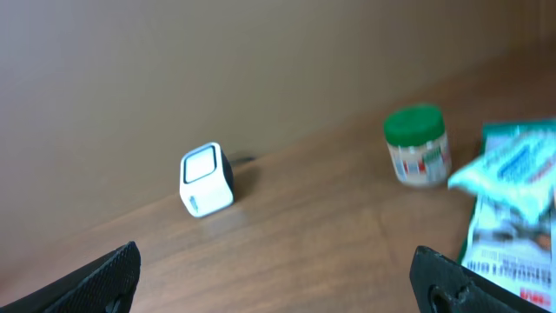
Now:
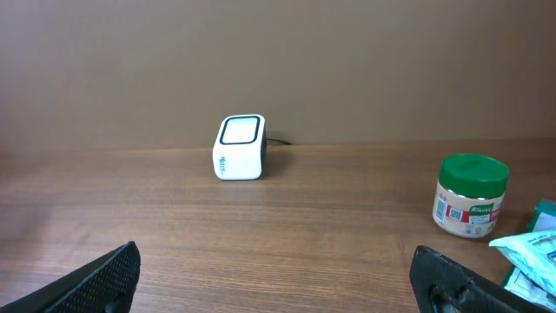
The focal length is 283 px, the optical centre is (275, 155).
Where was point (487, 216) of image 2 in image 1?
[440, 159]
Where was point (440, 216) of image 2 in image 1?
[402, 175]
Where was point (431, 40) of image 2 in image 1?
[341, 17]
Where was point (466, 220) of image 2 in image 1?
[423, 170]
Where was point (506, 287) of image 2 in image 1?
[474, 221]
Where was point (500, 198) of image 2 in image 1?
[444, 138]
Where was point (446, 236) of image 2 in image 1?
[413, 192]
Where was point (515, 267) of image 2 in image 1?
[477, 198]
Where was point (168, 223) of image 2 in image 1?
[158, 281]
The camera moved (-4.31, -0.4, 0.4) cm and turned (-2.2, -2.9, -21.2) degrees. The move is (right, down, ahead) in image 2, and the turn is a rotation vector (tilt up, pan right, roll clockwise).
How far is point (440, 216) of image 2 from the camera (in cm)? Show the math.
Same point in image 1: (402, 175)
Lens distortion: small
Without the rotation = (402, 175) rotated by (2.2, 2.9, 21.2) degrees = (404, 213)
Shift in x = 404 − 440 = -36 px
Pixels from centre = 404 − 275 = 129 px
Depth = (focal length × move right − pixels from centre × move ahead) ÷ shift = (283 × (-4.31) − 129 × 0.4) ÷ (-36) = (-1219.73 − 51.6) ÷ (-36) = -1271.33 ÷ (-36) = 35.3 cm
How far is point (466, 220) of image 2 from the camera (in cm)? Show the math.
Same point in image 1: (423, 170)
Lens distortion: small
Without the rotation = (423, 170) rotated by (2.2, 2.9, 21.2) degrees = (427, 216)
Shift in x = 427 − 466 = -39 px
Pixels from centre = 427 − 275 = 152 px
Depth = (focal length × move right − pixels from centre × move ahead) ÷ shift = (283 × (-4.31) − 152 × 0.4) ÷ (-39) = (-1219.73 − 60.8) ÷ (-39) = -1280.53 ÷ (-39) = 32.8 cm
